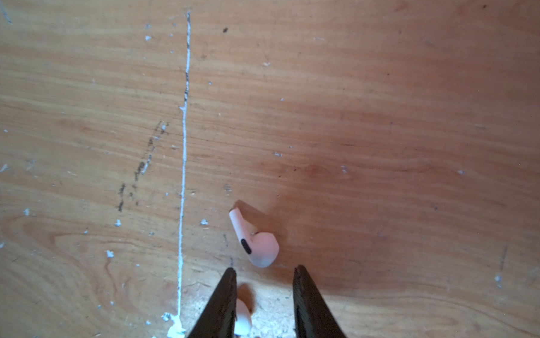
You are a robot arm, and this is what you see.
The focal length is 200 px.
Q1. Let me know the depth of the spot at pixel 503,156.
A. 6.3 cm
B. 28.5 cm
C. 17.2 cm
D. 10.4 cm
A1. D

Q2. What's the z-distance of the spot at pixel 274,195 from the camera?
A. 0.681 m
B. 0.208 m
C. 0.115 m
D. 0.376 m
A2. C

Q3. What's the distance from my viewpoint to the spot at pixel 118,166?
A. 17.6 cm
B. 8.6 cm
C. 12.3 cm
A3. C

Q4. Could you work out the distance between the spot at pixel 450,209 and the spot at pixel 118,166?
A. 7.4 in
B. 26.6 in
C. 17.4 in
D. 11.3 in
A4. A

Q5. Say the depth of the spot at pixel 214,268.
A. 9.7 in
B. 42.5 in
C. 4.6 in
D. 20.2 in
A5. C

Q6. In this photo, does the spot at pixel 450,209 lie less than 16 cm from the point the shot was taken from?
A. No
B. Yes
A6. B

